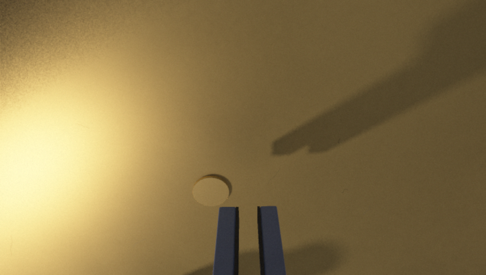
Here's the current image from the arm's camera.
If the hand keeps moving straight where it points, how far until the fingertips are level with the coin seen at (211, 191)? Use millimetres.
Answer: 28 mm or so.
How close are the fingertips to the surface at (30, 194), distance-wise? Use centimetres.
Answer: It measures 13.0 cm.
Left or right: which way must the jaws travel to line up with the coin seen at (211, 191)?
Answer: I'd say left.
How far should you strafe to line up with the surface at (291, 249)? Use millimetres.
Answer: About 31 mm to the right.
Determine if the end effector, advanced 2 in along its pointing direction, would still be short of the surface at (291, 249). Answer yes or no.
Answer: No.
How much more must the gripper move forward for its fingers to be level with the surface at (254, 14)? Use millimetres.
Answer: 34 mm more.
